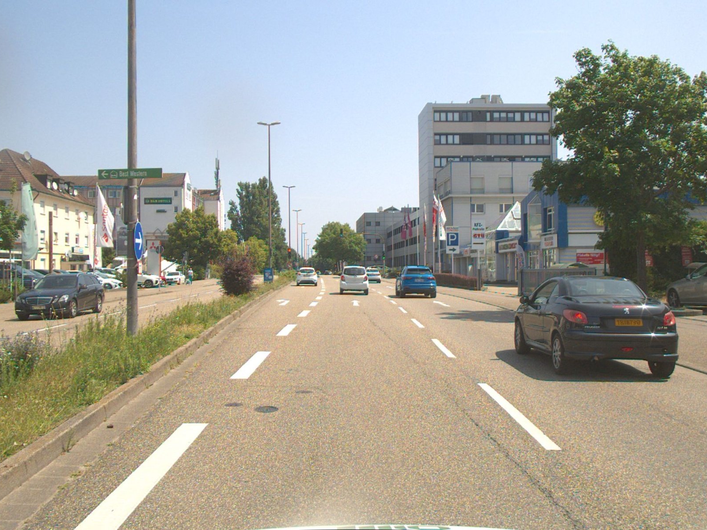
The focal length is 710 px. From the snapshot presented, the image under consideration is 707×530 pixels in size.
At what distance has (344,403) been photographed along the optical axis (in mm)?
8341

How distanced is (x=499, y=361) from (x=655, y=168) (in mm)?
14122

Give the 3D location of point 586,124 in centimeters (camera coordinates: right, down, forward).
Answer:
(721, -414, 2205)

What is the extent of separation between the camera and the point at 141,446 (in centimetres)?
637

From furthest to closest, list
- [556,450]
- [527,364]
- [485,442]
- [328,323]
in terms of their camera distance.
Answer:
[328,323]
[527,364]
[485,442]
[556,450]

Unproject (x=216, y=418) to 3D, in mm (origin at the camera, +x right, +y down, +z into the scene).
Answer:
(-1438, 1541, 7509)

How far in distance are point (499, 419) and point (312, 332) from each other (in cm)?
1027

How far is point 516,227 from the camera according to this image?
220 feet

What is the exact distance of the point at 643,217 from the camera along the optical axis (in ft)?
70.6

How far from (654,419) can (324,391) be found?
394 cm

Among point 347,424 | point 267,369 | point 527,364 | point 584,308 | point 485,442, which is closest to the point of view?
point 485,442

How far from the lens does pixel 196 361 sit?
39.3 feet

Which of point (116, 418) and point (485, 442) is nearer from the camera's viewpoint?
point (485, 442)

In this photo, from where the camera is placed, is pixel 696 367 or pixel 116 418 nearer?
pixel 116 418

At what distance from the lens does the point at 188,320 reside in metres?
16.1

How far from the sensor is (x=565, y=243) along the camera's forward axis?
5101 centimetres

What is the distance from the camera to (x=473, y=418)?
25.0 feet

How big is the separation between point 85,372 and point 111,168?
4.45 meters

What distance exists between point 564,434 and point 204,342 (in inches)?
343

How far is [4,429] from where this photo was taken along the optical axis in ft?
20.2

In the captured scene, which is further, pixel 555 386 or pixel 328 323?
pixel 328 323

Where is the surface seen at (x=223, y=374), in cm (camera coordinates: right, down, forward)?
(-193, 156, 1062)

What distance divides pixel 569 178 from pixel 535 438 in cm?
1775
